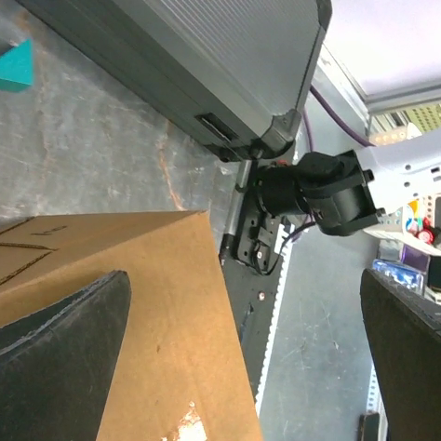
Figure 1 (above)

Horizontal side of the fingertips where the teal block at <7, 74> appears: left
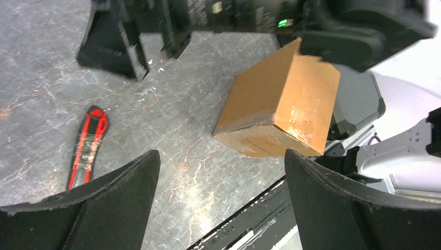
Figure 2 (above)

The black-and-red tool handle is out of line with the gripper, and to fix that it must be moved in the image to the right.
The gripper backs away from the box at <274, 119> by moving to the left.
